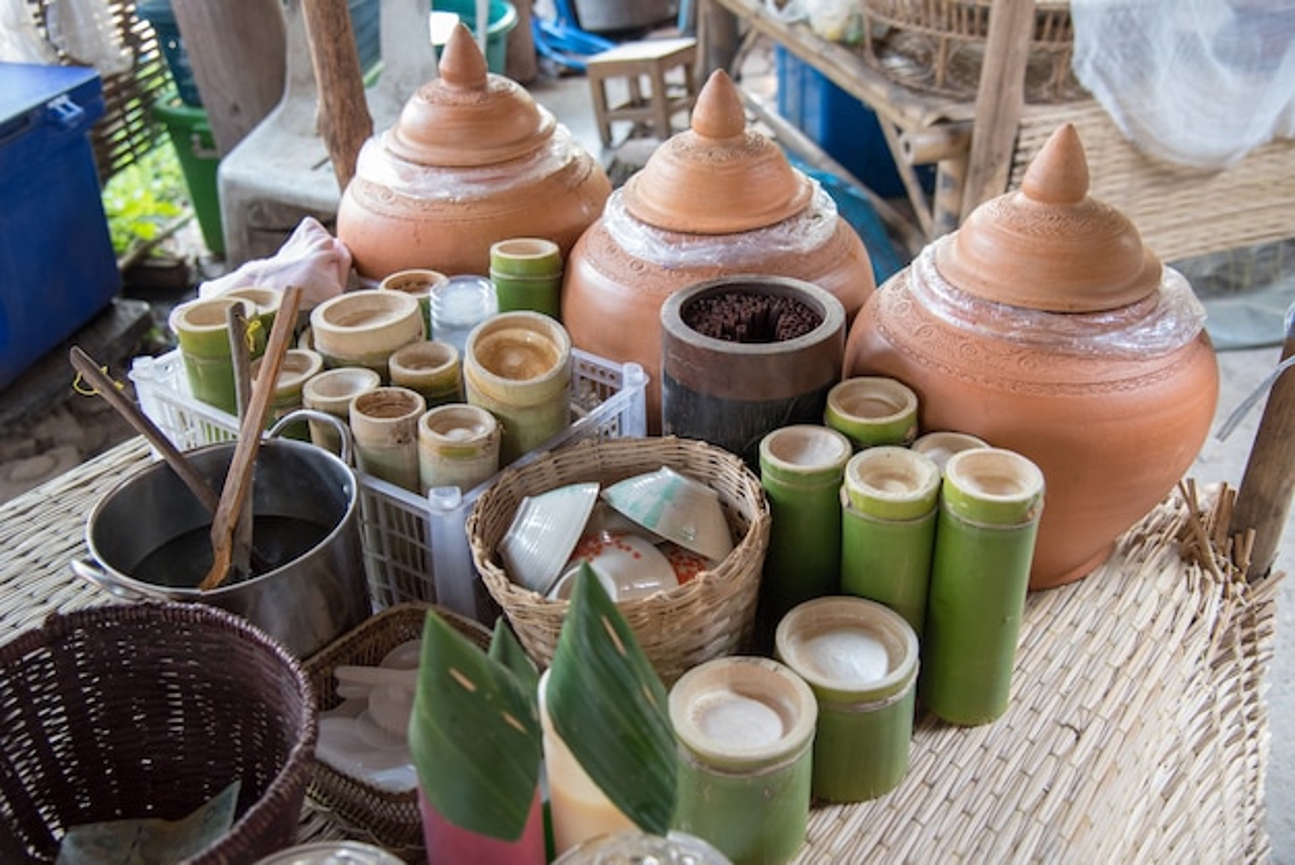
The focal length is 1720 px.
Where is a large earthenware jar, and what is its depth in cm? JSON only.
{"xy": [1053, 352], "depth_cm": 149.6}
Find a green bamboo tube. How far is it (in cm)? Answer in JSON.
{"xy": [979, 582], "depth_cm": 138.7}
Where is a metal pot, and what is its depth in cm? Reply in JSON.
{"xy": [284, 537], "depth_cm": 150.1}
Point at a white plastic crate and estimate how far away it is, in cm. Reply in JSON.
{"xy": [396, 512], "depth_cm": 151.6}
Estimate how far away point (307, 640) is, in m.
1.41
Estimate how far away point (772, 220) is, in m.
1.69
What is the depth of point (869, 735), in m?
1.35
